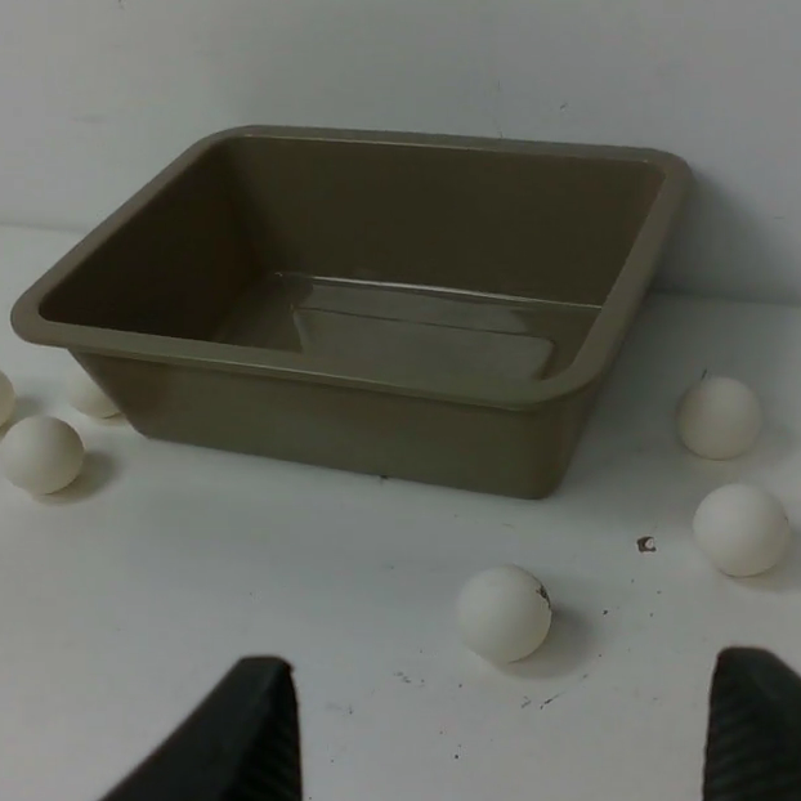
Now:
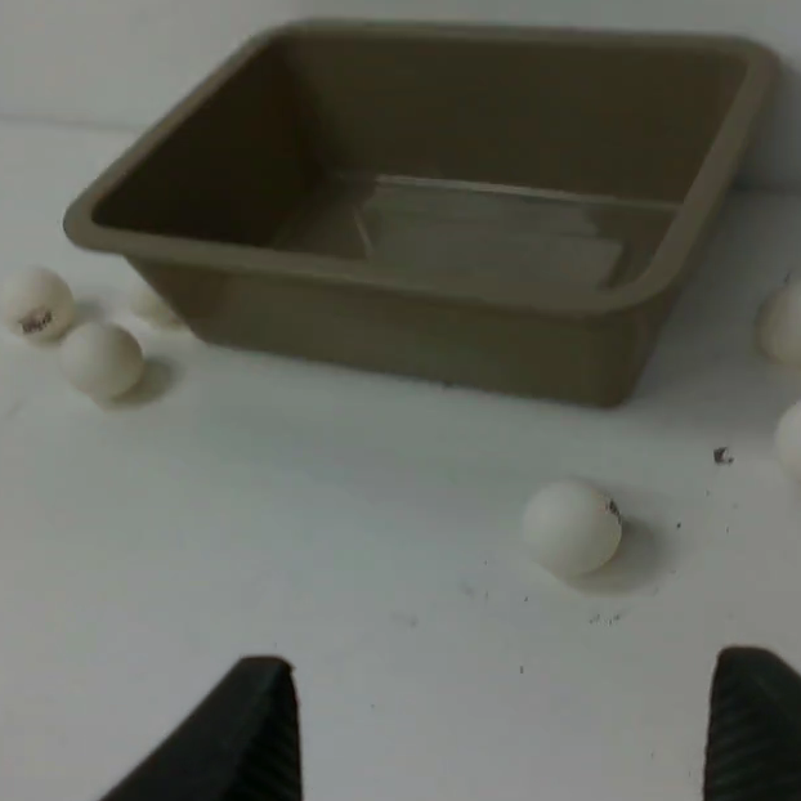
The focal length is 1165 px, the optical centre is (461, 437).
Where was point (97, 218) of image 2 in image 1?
[43, 311]
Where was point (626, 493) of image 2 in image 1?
[555, 581]
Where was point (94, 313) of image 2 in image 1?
[35, 408]
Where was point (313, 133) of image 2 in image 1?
[253, 234]
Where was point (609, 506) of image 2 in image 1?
[540, 593]
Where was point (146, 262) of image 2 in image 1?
[90, 354]
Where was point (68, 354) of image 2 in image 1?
[9, 449]
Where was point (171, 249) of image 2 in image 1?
[116, 342]
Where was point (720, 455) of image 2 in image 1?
[644, 544]
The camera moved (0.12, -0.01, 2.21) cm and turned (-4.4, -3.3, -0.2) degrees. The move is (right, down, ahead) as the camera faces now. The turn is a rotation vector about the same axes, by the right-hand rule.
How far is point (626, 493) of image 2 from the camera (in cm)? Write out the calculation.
Match in image 1: (555, 581)
Lens distortion: small
Corrected for the turn = (555, 581) rotated by (4.4, 3.3, 0.2) degrees = (622, 492)
Parallax in x = 622 − 626 = -4 px, too small to triangulate
Estimated depth ≈ 50.0 cm
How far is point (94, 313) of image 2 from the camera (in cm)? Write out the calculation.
Match in image 1: (35, 408)
Lens distortion: small
Corrected for the turn = (35, 408) rotated by (4.4, 3.3, 0.2) degrees = (108, 318)
Parallax in x = 108 − 94 = 14 px
Pixels from centre = 108 − 461 = -353 px
Depth = (focal length × move right − pixels from centre × move ahead) ÷ parallax = (1165 × 0.12 − (-353) × 2.21) ÷ 14 = (139.8 − (-780.13)) ÷ 14 = 919.93 ÷ 14 = 65.7 cm
